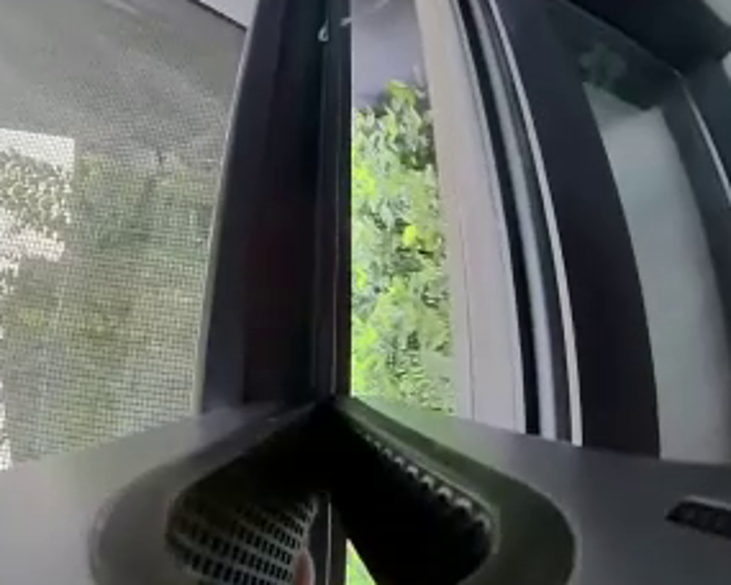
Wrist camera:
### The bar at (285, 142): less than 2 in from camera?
No

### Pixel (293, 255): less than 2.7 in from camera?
No

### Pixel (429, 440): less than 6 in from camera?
Yes

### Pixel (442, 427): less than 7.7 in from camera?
Yes

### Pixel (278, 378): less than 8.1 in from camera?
Yes

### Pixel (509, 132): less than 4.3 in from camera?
No

